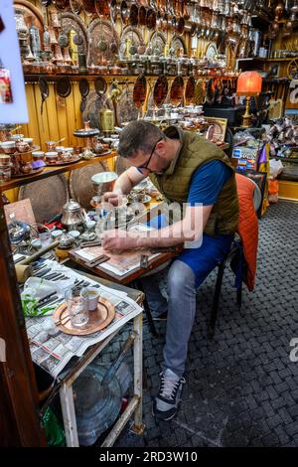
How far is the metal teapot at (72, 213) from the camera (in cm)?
217.8
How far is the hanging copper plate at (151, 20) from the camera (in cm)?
306.6
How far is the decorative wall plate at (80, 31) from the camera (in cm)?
227.5
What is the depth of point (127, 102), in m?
3.012
